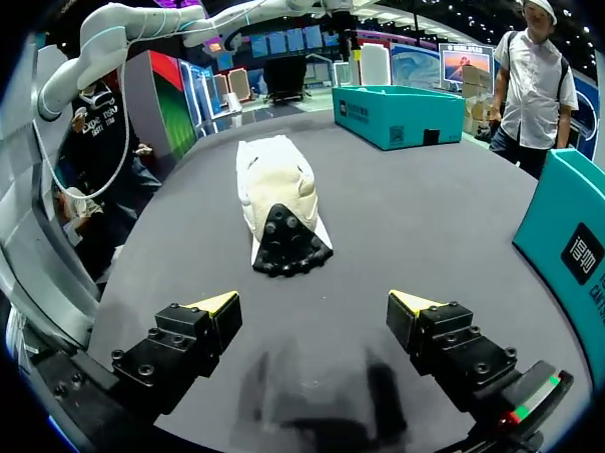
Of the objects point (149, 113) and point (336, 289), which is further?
point (149, 113)

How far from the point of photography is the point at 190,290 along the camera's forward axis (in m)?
0.226

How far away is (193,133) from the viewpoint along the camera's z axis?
16.740ft

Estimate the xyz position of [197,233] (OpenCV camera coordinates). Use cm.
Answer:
(-16.9, 1.2, 31.3)

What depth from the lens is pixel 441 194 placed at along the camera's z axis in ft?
0.975

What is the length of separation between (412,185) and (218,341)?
0.357m

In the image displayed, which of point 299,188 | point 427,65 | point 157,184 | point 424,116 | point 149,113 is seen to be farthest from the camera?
point 427,65

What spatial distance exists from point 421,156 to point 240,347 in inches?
19.61

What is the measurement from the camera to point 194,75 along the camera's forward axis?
15.054ft

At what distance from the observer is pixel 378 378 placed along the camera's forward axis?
0.423 feet

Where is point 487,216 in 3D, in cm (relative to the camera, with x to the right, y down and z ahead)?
(28.7, -1.3, 23.8)

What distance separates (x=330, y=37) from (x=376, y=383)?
7441 mm

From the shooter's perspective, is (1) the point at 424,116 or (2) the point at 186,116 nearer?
(1) the point at 424,116

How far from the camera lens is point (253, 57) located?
15.875ft

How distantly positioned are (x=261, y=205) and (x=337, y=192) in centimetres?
18.7

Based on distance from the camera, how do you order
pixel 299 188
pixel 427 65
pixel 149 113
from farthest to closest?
pixel 427 65
pixel 149 113
pixel 299 188

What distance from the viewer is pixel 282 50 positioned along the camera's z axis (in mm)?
4799

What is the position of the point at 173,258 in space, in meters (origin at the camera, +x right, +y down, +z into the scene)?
(-0.193, 0.049, 0.274)

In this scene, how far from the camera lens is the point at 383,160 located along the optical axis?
418 mm

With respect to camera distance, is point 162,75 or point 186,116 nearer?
point 162,75

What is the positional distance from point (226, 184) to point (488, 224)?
494 mm

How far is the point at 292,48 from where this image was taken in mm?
4780

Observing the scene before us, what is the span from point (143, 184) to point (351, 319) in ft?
5.091
